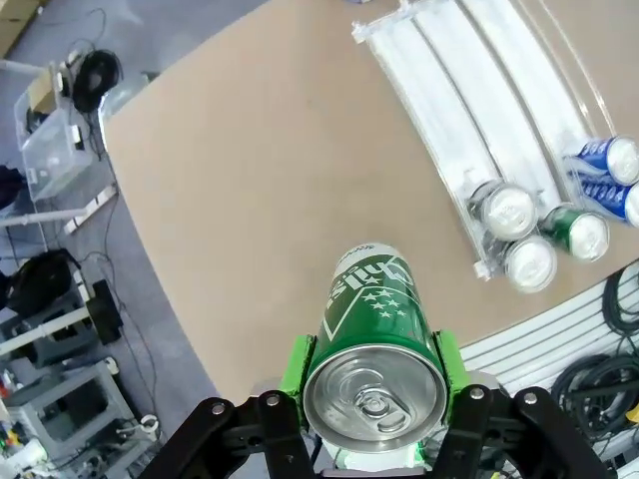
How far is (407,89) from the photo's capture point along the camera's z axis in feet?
1.434

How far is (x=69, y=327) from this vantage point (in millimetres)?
1782

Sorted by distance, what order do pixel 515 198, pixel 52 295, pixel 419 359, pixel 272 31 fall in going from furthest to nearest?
1. pixel 52 295
2. pixel 272 31
3. pixel 515 198
4. pixel 419 359

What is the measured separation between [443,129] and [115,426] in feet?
7.518

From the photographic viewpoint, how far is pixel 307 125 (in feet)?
1.583

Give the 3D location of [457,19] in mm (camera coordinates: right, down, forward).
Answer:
(184, -326, 399)

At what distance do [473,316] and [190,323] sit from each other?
1.528 feet

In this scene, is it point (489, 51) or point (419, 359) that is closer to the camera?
point (419, 359)

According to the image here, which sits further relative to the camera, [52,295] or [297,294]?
[52,295]

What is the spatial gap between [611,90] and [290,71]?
18.90 inches

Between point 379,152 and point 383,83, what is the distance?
9.7 cm

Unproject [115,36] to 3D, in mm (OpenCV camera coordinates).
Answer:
(-1131, -1188, 1464)

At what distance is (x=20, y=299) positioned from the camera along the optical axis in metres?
1.507

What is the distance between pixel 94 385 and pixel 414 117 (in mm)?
2212

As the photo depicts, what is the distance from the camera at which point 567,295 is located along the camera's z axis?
444 mm

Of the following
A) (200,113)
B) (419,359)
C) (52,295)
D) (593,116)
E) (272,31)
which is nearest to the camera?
(419,359)

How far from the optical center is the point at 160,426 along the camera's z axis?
190.4 cm

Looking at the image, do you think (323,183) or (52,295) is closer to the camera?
(323,183)

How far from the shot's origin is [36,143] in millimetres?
1606

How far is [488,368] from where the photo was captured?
637 millimetres

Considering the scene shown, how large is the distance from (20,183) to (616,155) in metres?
2.668

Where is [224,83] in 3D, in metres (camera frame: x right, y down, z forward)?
(-0.153, -0.265, 0.496)

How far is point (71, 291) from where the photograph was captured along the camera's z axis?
1853 mm
